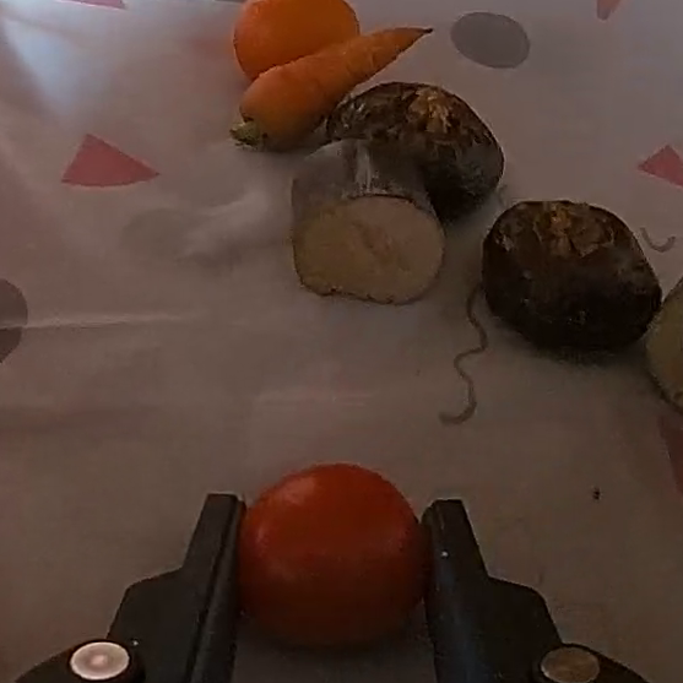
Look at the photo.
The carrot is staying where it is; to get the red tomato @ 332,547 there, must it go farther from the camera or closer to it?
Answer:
Farther
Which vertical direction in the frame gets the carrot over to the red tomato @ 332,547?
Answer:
Down
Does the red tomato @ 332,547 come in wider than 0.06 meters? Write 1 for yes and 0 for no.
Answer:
0
